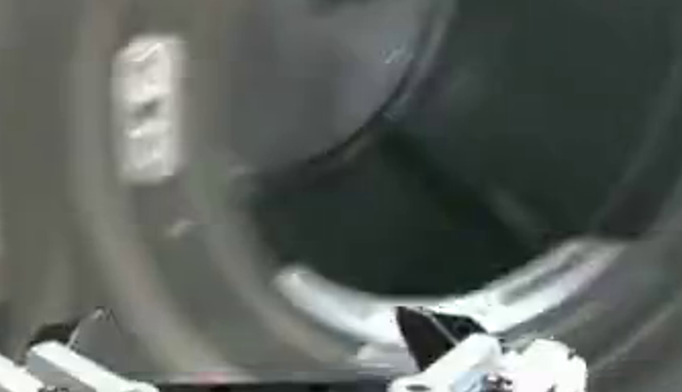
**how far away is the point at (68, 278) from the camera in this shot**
397 millimeters

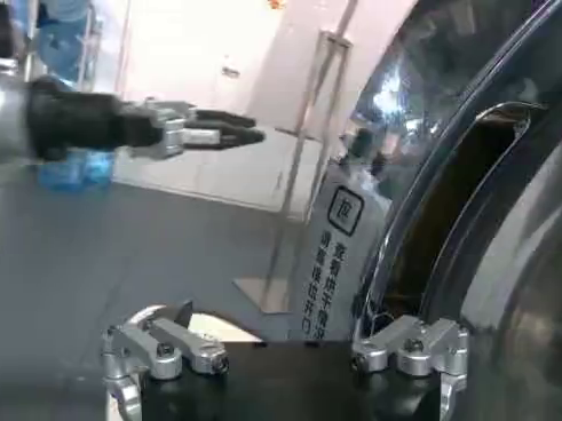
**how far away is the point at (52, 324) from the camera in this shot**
1015 millimeters

